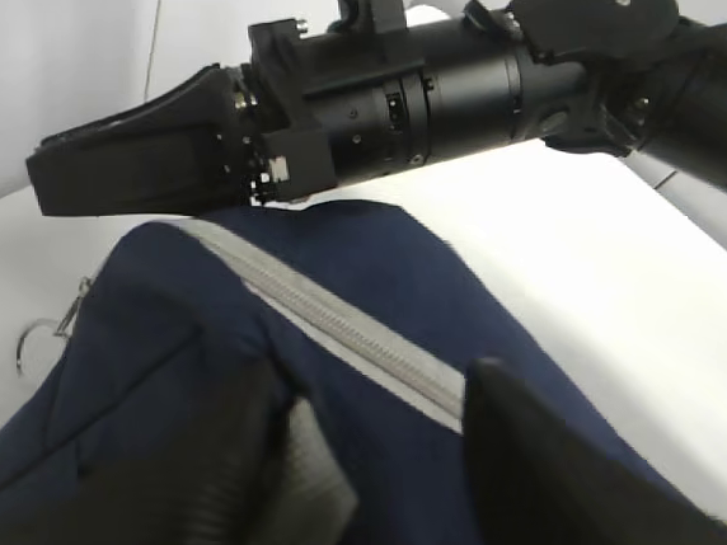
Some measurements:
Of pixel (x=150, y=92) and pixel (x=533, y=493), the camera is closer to pixel (x=533, y=493).
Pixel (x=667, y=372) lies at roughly 471 mm from the camera.
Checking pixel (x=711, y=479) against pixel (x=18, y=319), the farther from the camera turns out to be pixel (x=711, y=479).
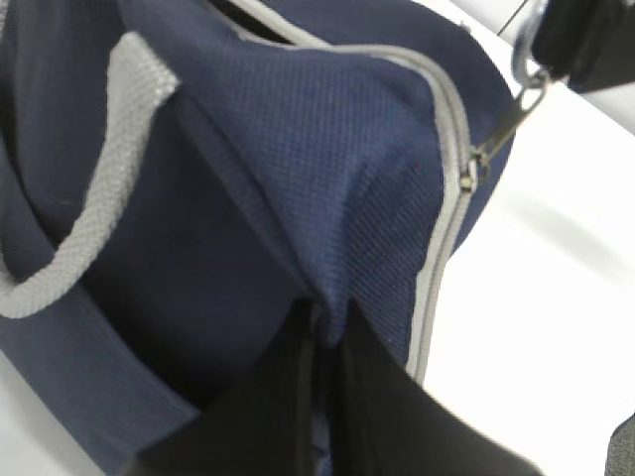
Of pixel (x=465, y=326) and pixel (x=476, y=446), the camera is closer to pixel (x=476, y=446).
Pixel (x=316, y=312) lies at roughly 108 mm from the camera.
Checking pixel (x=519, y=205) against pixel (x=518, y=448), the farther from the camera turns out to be pixel (x=519, y=205).
